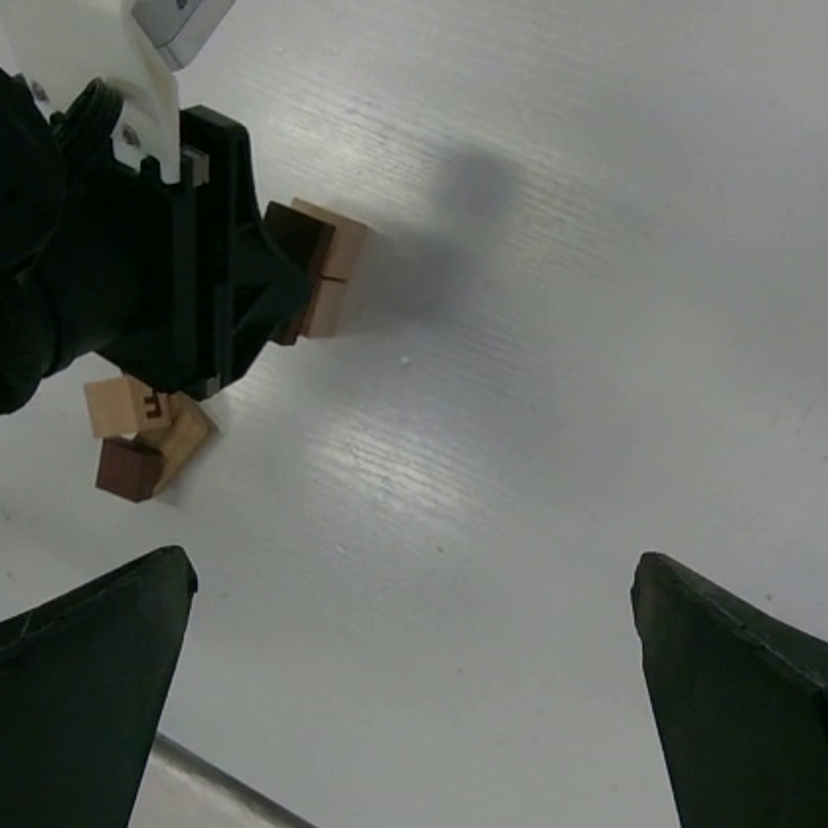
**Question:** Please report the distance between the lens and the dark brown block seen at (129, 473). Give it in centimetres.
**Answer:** 43.3

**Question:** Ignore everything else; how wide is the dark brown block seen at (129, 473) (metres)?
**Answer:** 0.032

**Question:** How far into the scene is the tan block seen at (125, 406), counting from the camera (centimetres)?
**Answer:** 40.7

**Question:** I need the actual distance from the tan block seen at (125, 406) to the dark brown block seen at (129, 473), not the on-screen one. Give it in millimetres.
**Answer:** 44

